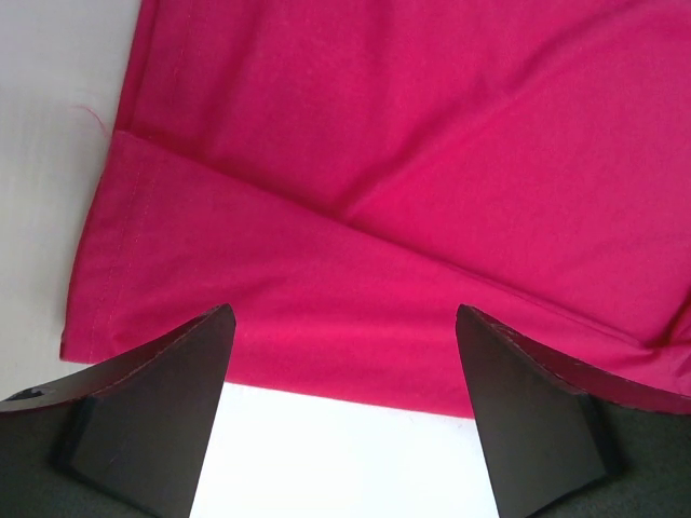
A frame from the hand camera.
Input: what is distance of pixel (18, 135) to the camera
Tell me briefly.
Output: The distance between the lens and pixel (18, 135) is 7.1 inches.
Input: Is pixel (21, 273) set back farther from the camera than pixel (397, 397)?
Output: no
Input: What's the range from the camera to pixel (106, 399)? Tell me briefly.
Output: In camera coordinates, pixel (106, 399) has a depth of 2.9 inches.
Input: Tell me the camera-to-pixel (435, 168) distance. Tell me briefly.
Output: Pixel (435, 168) appears at a camera distance of 9.2 inches.
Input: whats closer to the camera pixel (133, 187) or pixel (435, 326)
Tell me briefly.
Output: Of pixel (133, 187) and pixel (435, 326), the shallower in depth is pixel (133, 187).
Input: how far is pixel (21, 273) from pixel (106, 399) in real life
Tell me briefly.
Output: The actual distance between pixel (106, 399) and pixel (21, 273) is close to 6.6 inches.
